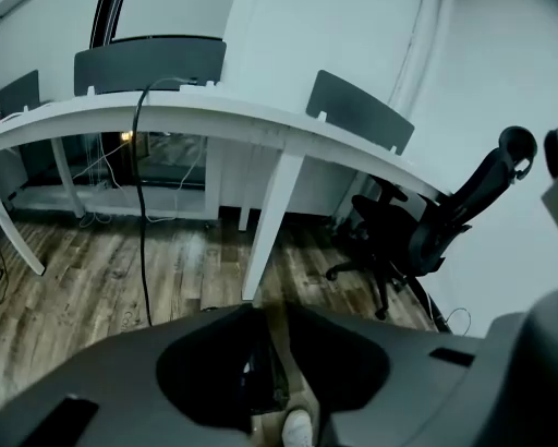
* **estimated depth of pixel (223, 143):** 790mm
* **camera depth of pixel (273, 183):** 372mm
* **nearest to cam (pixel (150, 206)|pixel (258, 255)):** pixel (258, 255)
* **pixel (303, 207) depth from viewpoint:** 1273mm
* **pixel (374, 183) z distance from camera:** 1152mm
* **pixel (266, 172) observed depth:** 1016mm
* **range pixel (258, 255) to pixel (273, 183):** 250mm
